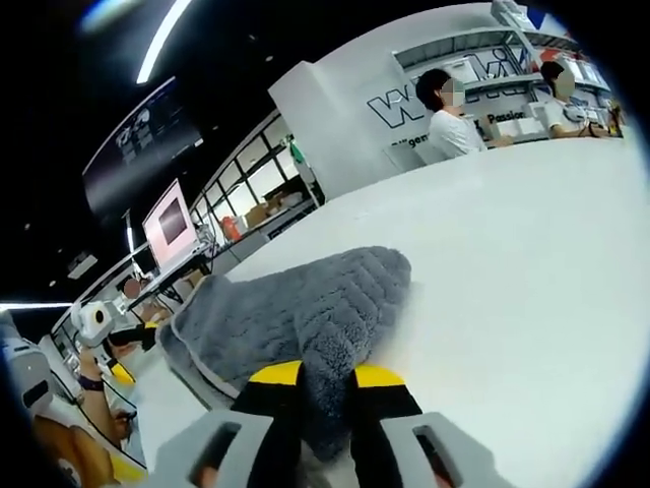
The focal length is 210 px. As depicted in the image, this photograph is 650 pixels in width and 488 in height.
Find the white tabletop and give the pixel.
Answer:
[528,263]

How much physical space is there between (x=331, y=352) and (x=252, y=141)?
450.3 cm

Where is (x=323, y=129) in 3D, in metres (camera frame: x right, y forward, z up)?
(-0.039, 2.321, 1.641)

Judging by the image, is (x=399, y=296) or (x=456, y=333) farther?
(x=399, y=296)

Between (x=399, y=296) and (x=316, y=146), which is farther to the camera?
(x=316, y=146)

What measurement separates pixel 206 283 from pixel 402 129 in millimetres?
2593

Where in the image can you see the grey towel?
(294, 314)

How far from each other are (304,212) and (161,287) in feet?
7.249

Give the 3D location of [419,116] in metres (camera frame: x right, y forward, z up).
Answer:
(1.069, 1.876, 1.656)

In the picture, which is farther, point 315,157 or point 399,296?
point 315,157

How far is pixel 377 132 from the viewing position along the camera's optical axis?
7.190ft

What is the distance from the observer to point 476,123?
1577mm

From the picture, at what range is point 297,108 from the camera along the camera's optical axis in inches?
88.55

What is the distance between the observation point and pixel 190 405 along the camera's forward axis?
6.09 inches

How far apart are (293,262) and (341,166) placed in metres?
2.395

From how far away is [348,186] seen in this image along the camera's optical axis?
257.6cm

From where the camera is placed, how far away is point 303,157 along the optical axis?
7.734ft

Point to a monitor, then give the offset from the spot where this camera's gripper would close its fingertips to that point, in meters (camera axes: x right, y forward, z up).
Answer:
[168,224], offset (-0.572, 0.472, 0.185)

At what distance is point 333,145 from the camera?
2.400m

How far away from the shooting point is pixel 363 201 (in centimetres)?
69.2
